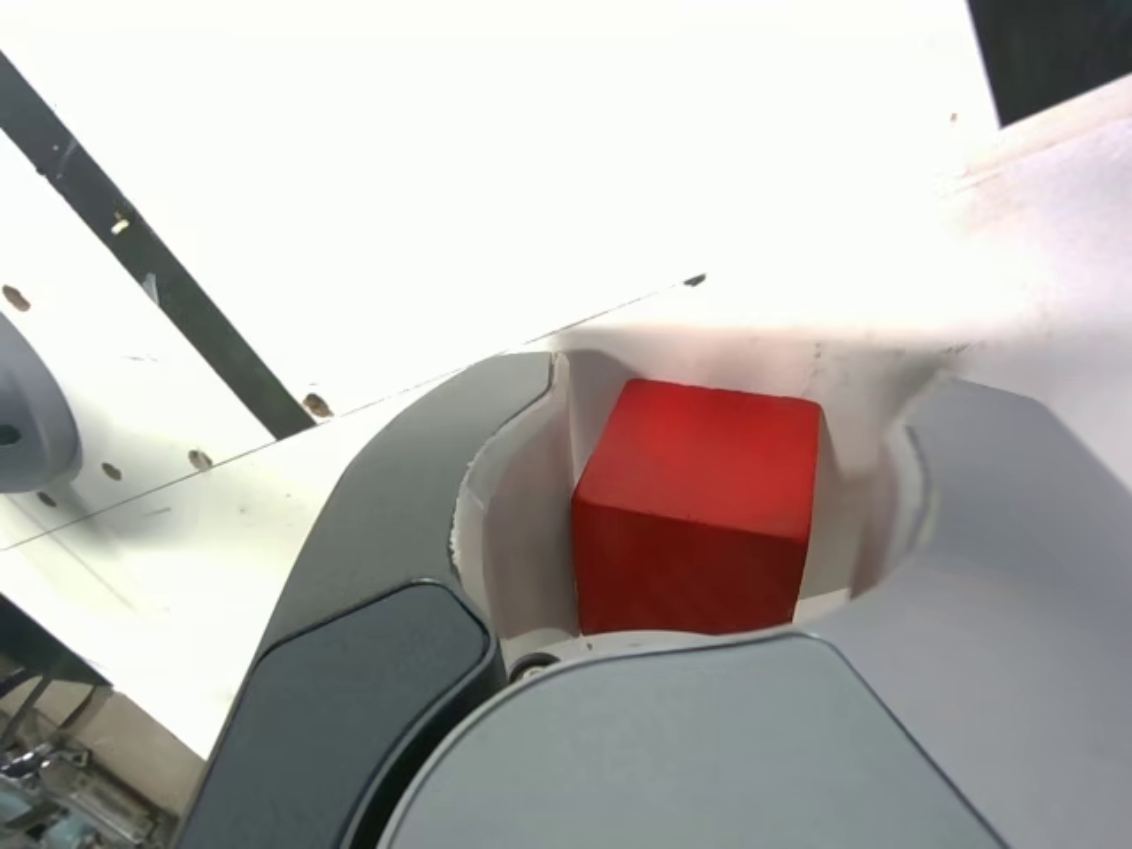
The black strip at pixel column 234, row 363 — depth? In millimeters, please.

190mm

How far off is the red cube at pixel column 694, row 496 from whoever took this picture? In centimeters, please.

11.5cm

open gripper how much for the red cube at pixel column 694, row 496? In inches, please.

1.5in

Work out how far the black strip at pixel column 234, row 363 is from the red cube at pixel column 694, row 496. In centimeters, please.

13.8cm

